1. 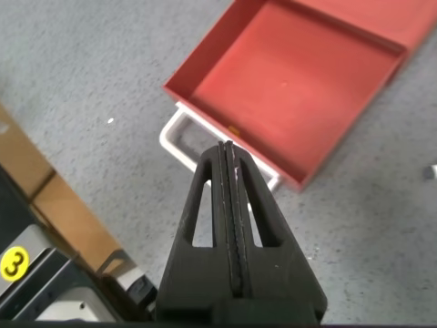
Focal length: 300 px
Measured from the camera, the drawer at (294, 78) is 0.374 m away.
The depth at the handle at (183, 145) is 0.390 m.
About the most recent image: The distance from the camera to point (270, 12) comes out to 0.405 m.
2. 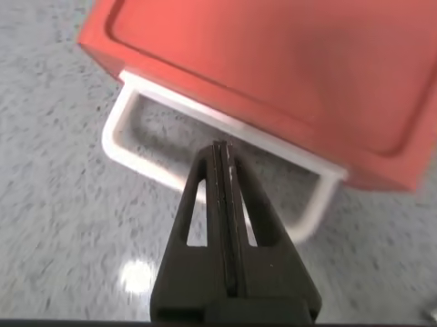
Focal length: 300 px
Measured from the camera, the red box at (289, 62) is 0.157 m away.
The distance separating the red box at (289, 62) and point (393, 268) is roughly 0.169 m.
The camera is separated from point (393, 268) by 0.221 m.
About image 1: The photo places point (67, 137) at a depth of 0.438 m.
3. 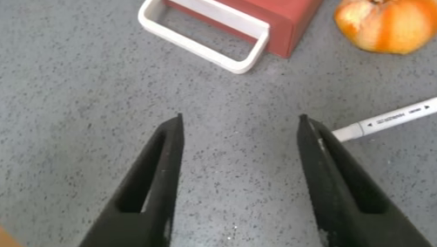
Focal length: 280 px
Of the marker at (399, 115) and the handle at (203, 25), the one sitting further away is the handle.
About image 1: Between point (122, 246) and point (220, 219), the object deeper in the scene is point (122, 246).
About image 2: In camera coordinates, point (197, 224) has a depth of 0.227 m.
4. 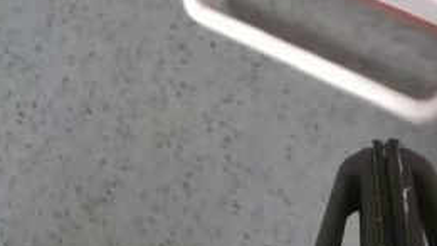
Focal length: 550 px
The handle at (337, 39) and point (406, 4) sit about 0.059 m from each other.
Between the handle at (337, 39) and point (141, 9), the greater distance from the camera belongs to point (141, 9).
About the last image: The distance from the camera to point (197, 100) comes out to 0.332 m.
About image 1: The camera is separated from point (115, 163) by 0.407 m.
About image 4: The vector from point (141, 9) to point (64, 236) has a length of 0.144 m.
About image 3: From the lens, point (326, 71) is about 0.329 m away.
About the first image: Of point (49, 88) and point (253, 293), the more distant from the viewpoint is point (49, 88).
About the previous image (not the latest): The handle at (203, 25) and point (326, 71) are 0.163 m apart.
